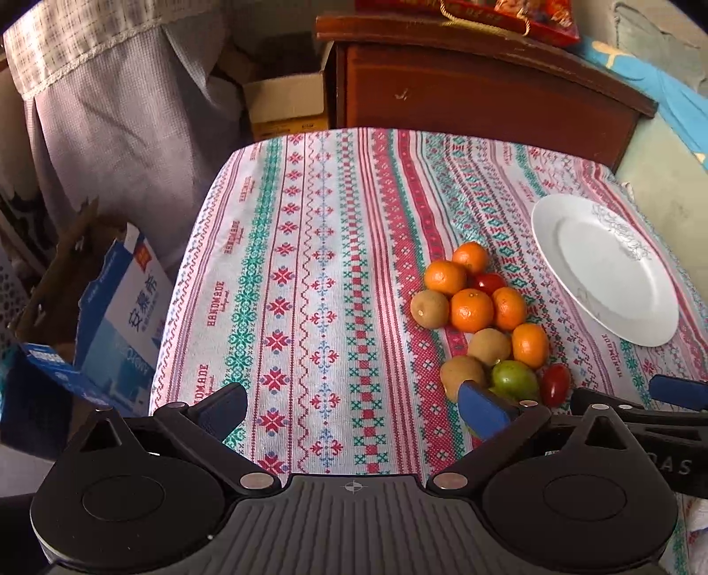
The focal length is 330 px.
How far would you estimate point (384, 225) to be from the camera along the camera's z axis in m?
0.28

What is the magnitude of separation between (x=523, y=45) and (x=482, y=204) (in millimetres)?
206

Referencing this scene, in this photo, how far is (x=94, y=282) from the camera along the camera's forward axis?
0.30 meters

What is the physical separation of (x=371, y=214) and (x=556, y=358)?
202 millimetres

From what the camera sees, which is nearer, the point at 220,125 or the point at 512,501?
the point at 512,501

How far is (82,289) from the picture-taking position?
35.8 centimetres

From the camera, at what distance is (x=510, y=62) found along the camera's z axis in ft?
0.87

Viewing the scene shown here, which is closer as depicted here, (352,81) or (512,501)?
(512,501)

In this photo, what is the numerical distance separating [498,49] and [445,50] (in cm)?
6.0

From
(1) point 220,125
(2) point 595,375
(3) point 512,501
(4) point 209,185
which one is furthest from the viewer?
(4) point 209,185

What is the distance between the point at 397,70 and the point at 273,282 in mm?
273

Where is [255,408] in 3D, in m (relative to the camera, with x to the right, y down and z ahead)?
(-0.060, 0.062, 0.187)

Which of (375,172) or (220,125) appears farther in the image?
(220,125)

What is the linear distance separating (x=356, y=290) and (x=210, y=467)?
0.620 feet

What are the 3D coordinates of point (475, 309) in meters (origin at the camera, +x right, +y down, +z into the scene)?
(0.080, 0.002, 0.210)

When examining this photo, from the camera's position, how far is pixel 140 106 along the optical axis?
1.034ft

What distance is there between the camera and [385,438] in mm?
181

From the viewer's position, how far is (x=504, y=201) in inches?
12.31

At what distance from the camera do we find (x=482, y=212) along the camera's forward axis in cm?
29.8

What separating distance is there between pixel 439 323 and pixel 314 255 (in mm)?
113

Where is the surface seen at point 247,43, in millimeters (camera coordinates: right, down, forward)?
(-242, -587, 534)

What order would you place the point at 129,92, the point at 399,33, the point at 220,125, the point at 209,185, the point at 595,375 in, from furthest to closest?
the point at 209,185
the point at 220,125
the point at 129,92
the point at 399,33
the point at 595,375

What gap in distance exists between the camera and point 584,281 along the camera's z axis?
9.91 inches
